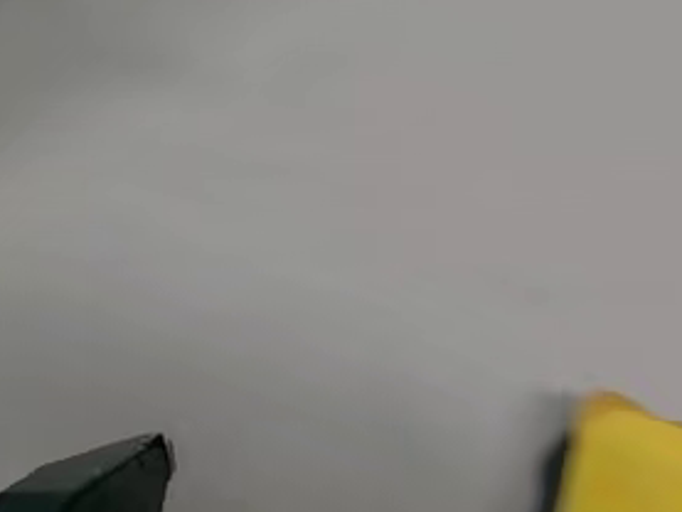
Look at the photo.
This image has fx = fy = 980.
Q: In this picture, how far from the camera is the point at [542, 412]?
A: About 21.5 cm
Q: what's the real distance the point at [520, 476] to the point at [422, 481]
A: About 2.2 cm
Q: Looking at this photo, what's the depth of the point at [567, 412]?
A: About 21.6 cm
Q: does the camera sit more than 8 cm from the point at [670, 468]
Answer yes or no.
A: Yes
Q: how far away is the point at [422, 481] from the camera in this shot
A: About 20.2 cm
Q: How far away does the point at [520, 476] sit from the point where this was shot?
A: About 20.5 cm
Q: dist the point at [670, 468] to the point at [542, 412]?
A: About 3.3 cm
